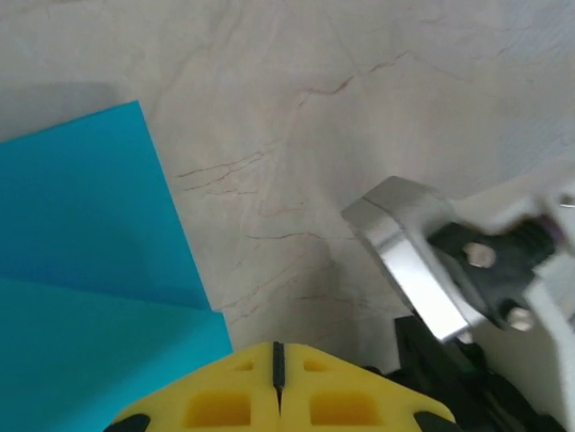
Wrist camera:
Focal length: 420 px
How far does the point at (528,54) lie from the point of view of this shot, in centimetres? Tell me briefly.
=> Looks like 27.0 cm.
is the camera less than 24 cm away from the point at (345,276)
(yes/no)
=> Yes
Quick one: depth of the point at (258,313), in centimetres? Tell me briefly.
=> 14.3 cm from the camera.
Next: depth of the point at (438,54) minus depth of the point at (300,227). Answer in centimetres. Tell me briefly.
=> That's about 4.7 cm.
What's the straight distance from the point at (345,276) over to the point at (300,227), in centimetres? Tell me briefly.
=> My estimate is 3.5 cm.
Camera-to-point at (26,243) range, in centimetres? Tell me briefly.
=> Roughly 9.1 cm.
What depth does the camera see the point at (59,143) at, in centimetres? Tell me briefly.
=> I'd say 9.2 cm.
